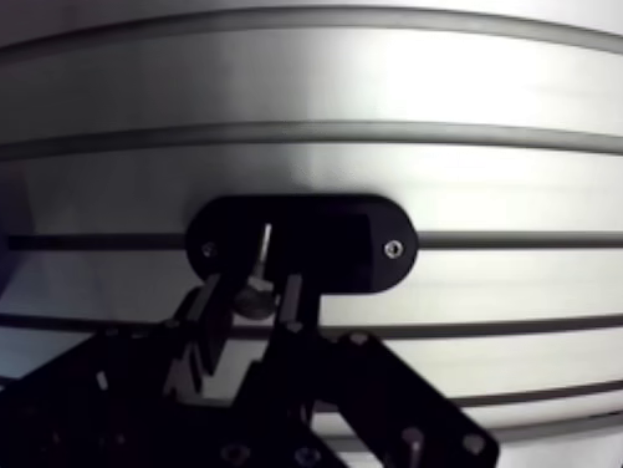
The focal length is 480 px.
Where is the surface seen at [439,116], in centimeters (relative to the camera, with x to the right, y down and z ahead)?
(5.4, -5.1, 19.5)

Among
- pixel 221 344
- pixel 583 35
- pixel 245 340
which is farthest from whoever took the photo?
pixel 245 340

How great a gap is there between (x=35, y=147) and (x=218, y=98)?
0.105 m

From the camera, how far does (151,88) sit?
0.643ft

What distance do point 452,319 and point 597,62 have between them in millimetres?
146

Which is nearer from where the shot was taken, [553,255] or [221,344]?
[221,344]

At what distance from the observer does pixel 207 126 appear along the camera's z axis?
207mm

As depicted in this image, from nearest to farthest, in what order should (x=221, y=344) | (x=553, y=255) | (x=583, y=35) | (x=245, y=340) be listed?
1. (x=221, y=344)
2. (x=583, y=35)
3. (x=553, y=255)
4. (x=245, y=340)

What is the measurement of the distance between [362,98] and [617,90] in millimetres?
124

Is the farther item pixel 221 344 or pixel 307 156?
pixel 307 156

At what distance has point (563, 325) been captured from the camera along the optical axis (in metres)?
0.234

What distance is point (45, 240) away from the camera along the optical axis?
0.760 ft

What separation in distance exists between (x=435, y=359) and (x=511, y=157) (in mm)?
111

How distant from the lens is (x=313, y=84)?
193 mm

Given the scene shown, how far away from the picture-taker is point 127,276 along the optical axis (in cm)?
23.0

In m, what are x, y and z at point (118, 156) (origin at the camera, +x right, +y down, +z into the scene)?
(-0.090, -0.036, 0.208)

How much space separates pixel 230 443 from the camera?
8.3 cm

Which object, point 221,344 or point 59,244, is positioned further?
point 59,244

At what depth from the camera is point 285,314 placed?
0.472 feet

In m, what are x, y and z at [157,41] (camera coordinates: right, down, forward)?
(-0.068, -0.084, 0.189)

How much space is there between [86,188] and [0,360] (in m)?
0.147

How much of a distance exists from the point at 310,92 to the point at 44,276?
0.173 meters

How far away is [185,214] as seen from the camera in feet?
0.710
